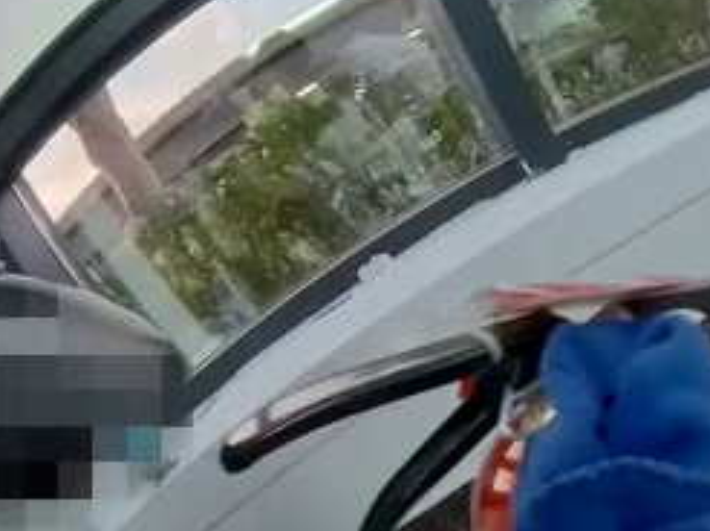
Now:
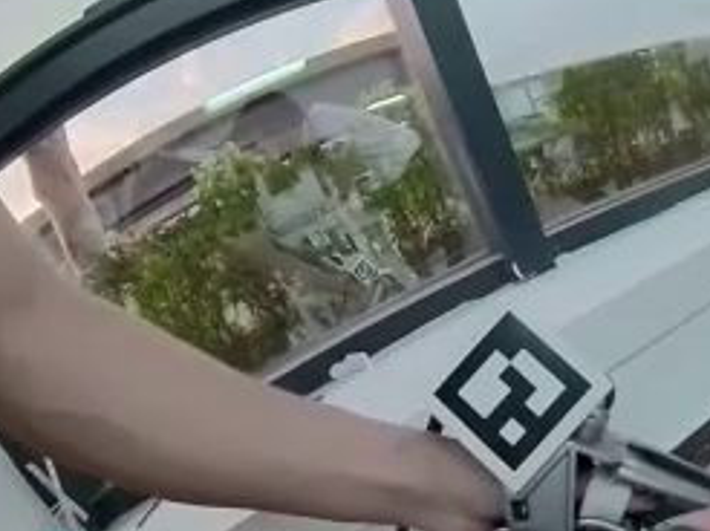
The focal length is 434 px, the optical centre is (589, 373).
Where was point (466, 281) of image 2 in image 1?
[478, 182]
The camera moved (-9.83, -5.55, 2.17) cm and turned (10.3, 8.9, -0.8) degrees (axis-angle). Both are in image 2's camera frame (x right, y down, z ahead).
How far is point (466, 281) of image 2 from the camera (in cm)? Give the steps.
Match in image 1: (478, 182)
Lens distortion: too large to triangulate
Estimated depth ≈ 75.4 cm
